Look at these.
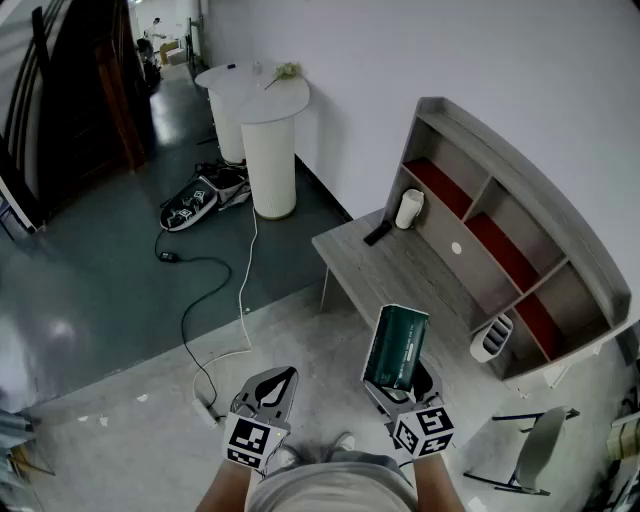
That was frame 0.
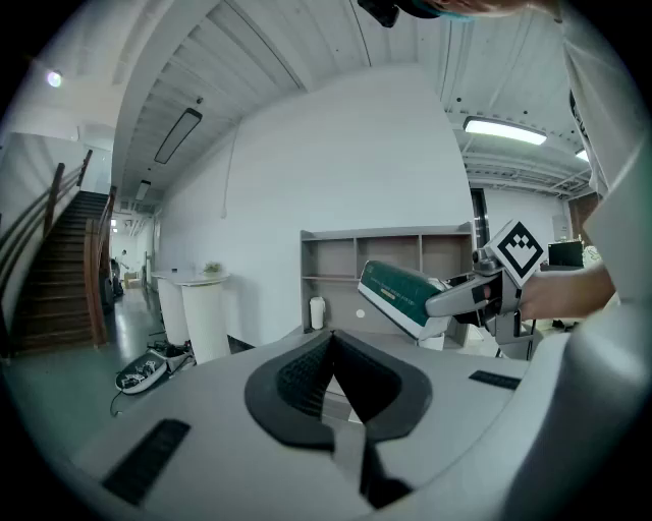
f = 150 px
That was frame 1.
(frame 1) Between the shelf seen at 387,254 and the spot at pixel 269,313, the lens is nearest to the shelf seen at 387,254.
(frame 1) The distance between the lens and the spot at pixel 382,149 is 0.81 m.
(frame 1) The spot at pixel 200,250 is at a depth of 1.53 m.
